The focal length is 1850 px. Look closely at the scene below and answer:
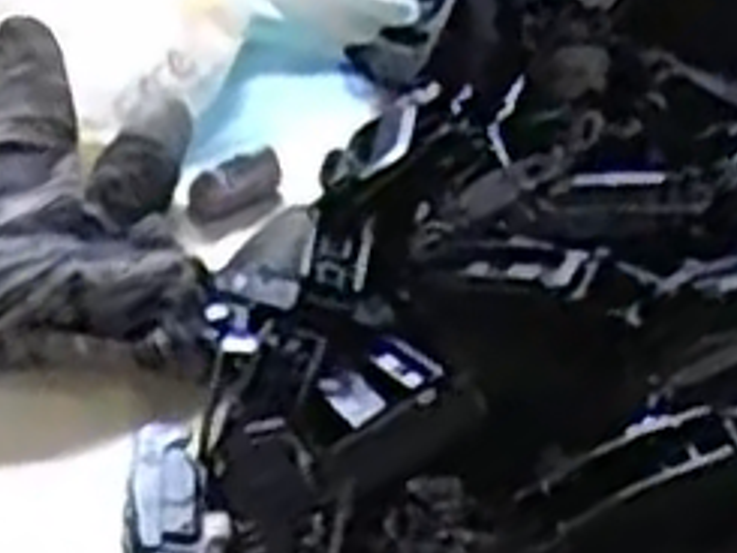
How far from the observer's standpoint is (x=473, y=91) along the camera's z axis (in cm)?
56.4

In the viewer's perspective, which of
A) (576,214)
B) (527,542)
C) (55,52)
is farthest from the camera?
(55,52)

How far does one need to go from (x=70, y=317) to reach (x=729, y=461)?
188 millimetres

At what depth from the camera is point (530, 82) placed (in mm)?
556

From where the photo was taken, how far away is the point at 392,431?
0.417m

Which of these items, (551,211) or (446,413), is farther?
(551,211)

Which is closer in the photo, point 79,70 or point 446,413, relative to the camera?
point 446,413

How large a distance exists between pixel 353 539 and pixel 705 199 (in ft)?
0.390

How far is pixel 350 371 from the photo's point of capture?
470mm

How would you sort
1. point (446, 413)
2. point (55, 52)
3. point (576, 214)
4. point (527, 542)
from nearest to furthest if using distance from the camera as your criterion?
1. point (527, 542)
2. point (446, 413)
3. point (576, 214)
4. point (55, 52)

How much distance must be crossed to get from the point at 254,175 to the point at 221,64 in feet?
0.198

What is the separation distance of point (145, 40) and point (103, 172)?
77mm

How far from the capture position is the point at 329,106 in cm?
61.0

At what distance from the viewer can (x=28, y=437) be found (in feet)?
1.536

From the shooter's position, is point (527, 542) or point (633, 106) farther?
point (633, 106)

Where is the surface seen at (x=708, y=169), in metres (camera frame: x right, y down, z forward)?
(0.079, -0.025, 0.444)

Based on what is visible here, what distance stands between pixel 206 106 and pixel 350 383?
0.157 m

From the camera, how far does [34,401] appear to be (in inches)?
18.76

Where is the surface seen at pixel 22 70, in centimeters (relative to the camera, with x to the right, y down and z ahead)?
(-10.0, -6.0, 52.7)

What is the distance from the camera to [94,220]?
516mm

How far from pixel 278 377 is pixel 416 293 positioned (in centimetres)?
4.8

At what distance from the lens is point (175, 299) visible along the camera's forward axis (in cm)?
48.8

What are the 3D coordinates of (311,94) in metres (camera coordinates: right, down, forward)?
(-0.019, -0.060, 0.615)
